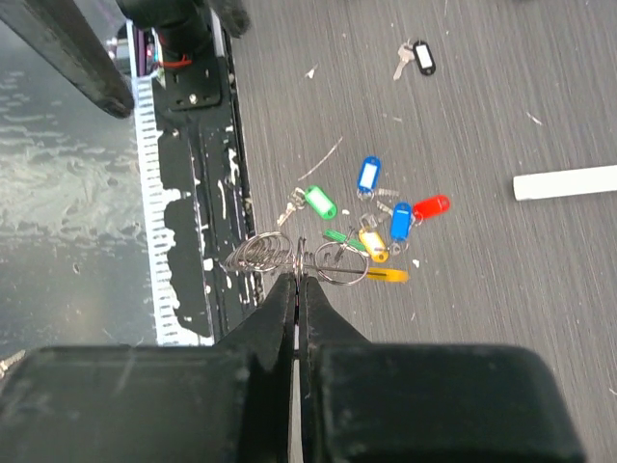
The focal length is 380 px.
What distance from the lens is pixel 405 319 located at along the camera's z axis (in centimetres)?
45.6

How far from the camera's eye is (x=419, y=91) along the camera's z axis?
0.49m

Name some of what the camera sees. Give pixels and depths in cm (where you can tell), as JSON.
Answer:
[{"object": "coiled silvery keyring", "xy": [258, 253]}, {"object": "keys", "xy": [401, 220], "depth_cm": 46.2}, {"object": "black-tagged key", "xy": [421, 56], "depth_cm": 48.7}]

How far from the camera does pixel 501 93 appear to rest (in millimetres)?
482

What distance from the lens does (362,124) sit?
0.48 m

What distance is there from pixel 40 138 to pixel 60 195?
83mm

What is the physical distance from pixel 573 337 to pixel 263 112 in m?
0.47

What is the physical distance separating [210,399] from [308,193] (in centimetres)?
44.5

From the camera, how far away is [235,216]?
0.48 meters

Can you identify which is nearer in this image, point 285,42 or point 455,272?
point 455,272

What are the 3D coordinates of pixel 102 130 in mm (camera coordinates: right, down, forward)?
(-263, -138, 492)

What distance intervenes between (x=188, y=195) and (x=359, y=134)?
0.23 metres

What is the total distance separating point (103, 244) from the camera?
47.6cm

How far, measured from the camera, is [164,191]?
48.1cm

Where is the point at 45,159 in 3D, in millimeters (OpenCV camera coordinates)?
(-336, -100, 490)

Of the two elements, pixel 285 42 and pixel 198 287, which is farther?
pixel 285 42

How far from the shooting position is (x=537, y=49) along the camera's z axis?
48.7 centimetres
